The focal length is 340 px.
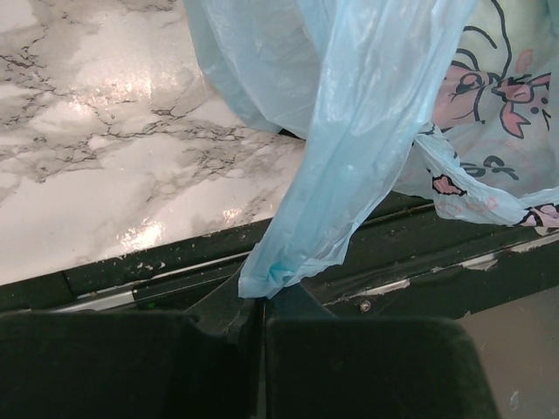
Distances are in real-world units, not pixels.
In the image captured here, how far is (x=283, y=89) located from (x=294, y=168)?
0.219 ft

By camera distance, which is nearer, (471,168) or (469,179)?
(469,179)

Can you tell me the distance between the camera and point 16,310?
0.28 m

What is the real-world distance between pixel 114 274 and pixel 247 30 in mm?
218

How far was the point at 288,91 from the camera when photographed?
0.24 metres

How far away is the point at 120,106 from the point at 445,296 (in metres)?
0.34

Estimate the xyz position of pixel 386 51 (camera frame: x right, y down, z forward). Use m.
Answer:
(0.036, -0.055, 0.116)

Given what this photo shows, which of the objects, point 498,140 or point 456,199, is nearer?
point 456,199

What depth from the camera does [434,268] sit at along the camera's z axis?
335 millimetres

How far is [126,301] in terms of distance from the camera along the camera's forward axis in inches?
11.19

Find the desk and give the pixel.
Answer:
(105, 131)

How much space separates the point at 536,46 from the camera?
291 mm

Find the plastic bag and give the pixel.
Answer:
(367,105)

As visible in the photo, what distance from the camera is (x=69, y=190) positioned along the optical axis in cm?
25.9

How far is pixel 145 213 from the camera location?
27.3 centimetres

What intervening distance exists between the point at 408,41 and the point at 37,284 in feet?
1.02

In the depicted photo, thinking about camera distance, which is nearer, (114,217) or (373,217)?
(114,217)

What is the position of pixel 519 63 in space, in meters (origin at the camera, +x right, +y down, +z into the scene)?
(0.206, -0.131, 0.294)

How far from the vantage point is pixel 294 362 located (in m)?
0.03
